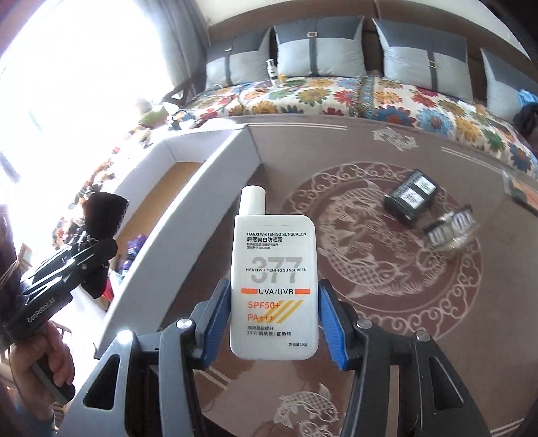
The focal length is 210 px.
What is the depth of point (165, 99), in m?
1.141
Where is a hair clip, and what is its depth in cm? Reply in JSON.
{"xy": [450, 230], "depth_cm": 20.7}
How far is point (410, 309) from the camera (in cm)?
21.2
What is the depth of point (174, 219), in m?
0.281
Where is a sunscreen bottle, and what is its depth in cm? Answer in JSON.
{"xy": [274, 285], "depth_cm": 11.2}
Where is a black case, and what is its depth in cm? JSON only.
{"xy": [412, 199], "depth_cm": 26.0}
